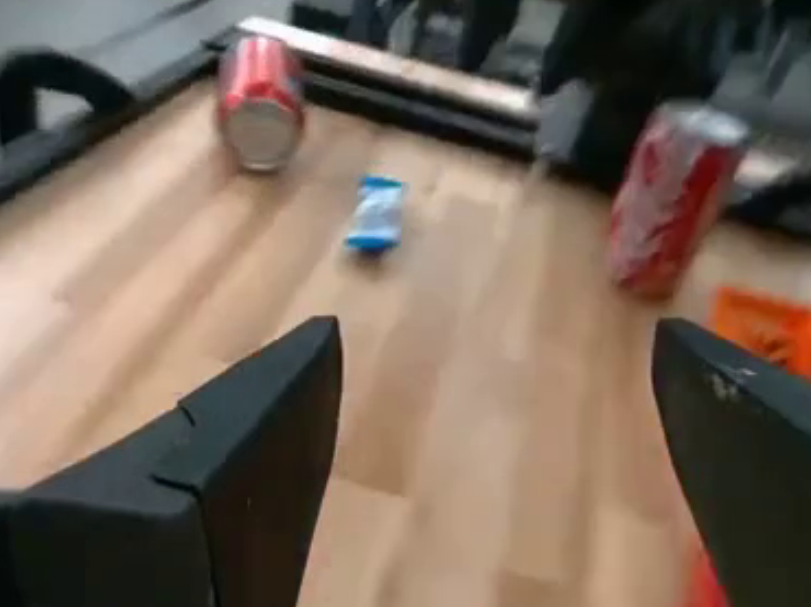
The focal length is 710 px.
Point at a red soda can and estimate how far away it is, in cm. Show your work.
Location: (691, 141)
Edges: (635, 293), (705, 108)
Apparent size = sqrt((705 - 635)^2 + (293 - 108)^2) = 198 px
True size: about 12.9 cm
Depth = focal length * true size / apparent size = 710 * 12.9 / 198 = 46.3 cm
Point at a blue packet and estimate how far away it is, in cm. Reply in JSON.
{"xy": [375, 233], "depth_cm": 46.2}
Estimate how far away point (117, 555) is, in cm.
4.4
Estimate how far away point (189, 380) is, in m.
0.34
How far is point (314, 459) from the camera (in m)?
0.09
